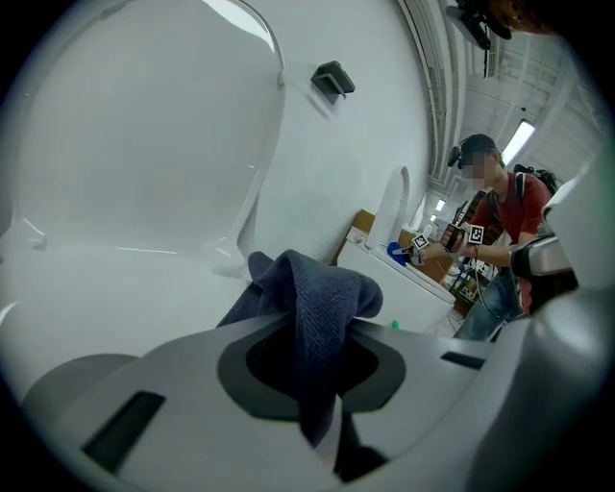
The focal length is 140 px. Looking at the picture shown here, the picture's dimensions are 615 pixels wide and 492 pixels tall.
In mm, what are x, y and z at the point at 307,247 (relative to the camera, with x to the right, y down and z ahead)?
(0, 28, 942)

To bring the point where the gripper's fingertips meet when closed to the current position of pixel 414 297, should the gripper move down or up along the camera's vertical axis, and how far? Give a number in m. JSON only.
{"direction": "down", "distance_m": 0.190}

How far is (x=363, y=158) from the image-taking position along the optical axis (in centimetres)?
87.4

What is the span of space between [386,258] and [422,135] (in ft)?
7.424

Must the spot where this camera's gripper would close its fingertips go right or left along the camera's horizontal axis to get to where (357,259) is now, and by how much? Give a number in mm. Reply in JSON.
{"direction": "right", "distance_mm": 264}

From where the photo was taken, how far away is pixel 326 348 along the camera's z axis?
2.65 inches

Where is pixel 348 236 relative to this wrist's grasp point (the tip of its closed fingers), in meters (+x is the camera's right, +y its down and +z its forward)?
(0.224, -0.089, 0.688)

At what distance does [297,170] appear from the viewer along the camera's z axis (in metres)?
0.609

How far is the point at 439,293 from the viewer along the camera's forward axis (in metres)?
0.479

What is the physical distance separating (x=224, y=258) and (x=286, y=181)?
20.59 inches

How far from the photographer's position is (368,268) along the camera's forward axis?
2.314ft

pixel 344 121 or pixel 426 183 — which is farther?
pixel 426 183

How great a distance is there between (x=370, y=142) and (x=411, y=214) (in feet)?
11.052

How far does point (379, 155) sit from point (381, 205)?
611mm

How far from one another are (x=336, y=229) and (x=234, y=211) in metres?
0.956

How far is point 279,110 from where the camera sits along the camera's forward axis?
0.175 m

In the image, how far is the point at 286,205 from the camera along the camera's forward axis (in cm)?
66.9

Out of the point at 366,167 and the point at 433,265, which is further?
the point at 366,167

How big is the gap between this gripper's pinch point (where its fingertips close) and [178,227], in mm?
180

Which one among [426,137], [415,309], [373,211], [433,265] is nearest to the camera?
[415,309]

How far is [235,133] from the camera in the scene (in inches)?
5.92

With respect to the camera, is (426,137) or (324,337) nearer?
(324,337)

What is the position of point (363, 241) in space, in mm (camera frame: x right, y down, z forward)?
(296, -8, 730)

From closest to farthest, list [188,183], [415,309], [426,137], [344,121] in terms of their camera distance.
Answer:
[188,183], [415,309], [344,121], [426,137]

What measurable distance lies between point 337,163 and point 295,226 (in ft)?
1.405

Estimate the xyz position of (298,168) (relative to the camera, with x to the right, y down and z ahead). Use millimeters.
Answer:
(-39, -333, 607)

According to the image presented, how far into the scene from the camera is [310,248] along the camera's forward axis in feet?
3.209
